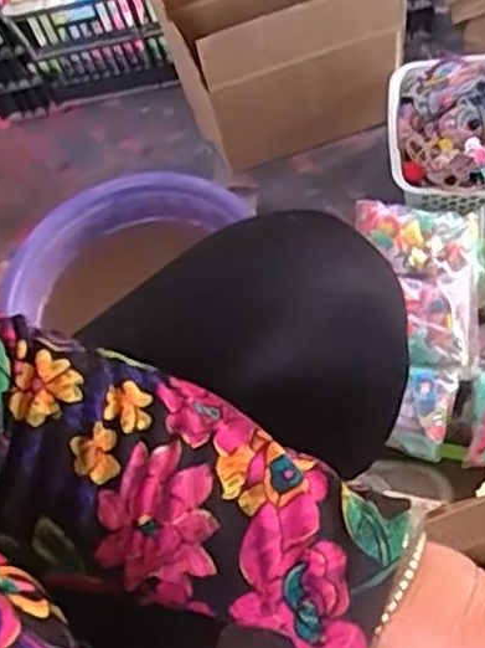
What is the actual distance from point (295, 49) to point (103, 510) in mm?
655

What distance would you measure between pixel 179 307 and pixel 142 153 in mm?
687

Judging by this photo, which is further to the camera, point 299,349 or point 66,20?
point 66,20

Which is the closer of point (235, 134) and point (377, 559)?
point (377, 559)

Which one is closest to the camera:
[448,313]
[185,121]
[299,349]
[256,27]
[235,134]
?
[299,349]

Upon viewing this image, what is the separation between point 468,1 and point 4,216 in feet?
2.199

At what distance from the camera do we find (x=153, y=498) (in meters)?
0.323

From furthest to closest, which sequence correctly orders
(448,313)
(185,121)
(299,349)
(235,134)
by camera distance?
(185,121)
(235,134)
(448,313)
(299,349)

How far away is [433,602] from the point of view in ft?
0.985

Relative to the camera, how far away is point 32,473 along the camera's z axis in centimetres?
33.1

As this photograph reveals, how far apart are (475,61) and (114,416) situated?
2.361ft

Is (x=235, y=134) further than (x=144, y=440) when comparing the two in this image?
Yes

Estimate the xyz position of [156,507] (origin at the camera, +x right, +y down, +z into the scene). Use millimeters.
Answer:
(-34, 74, 322)

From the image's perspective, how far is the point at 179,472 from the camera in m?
0.323

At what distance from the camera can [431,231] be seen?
0.787 metres

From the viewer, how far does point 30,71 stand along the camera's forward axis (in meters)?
1.056

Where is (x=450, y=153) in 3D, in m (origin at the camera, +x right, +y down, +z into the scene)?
(0.226, -0.184, 0.837)

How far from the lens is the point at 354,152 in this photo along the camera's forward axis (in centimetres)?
100.1

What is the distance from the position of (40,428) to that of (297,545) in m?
0.114

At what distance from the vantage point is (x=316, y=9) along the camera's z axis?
2.666ft

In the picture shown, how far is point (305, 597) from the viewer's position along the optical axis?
0.306 metres

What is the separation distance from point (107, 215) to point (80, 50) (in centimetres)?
25.8

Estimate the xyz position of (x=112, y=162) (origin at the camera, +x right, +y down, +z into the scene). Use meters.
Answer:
(-0.170, -0.214, 1.061)
